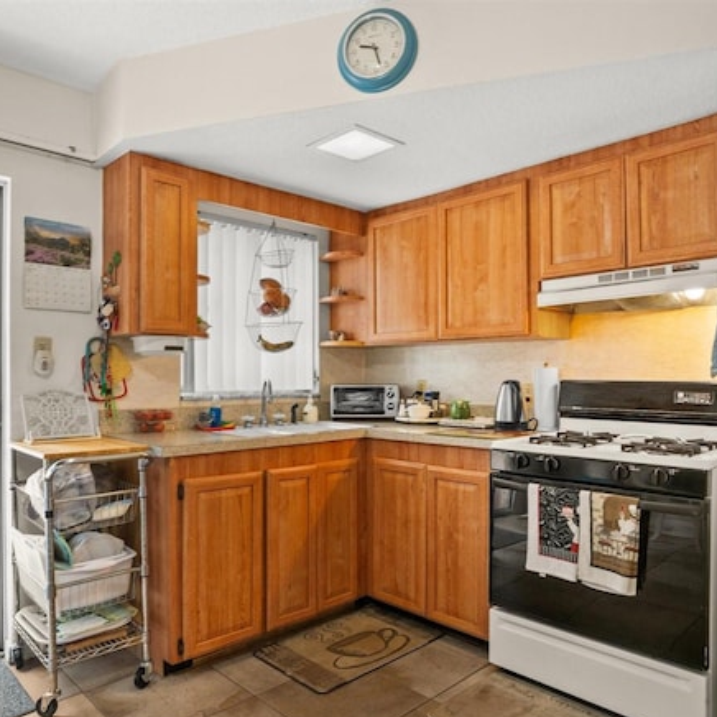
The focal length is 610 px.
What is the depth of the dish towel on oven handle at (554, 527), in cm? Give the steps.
Edge pixels: (556, 486), (550, 577)
Actual size ~ 35.0 cm
Size in pixels = sqrt((556 - 550)**2 + (577 - 486)**2) = 91 px
Depth = focal length * actual size / size in pixels = 610 * 35.0 / 91 = 234.6 cm
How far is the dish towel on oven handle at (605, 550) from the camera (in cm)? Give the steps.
Edge pixels: (610, 493), (609, 593)
Actual size ~ 35.8 cm
Size in pixels = sqrt((610 - 609)**2 + (593 - 493)**2) = 100 px
Depth = focal length * actual size / size in pixels = 610 * 35.8 / 100 = 218.4 cm
